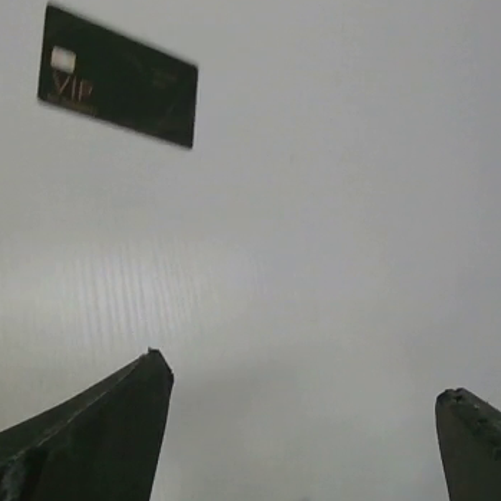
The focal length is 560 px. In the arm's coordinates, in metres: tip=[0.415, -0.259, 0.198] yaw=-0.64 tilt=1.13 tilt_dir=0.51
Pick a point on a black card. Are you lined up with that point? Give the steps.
Black card: at (99, 75)
Going straight down, the gripper lands at: (78, 393)
Error right in the picture ≈ 0.003 m
Error up in the picture ≈ 0.169 m
Picture right, in the arm's axes = (cos(yaw), sin(yaw)) = (cos(-0.64), sin(-0.64)) = (0.802, -0.597)
Picture up, in the arm's axes = (-sin(yaw), cos(yaw)) = (0.597, 0.802)
Move = error right × picture right + error up × picture up = 0.003 × (0.802, -0.597) + 0.169 × (0.597, 0.802) = (0.103, 0.134) m
Goal = tip + move = (0.415, -0.259) + (0.103, 0.134) = (0.518, -0.125) m
Length of the move = √(0.103² + 0.134²) = 0.169 m
Lined up (within 0.02 m)? 0.169 ≥ 0.02, so no
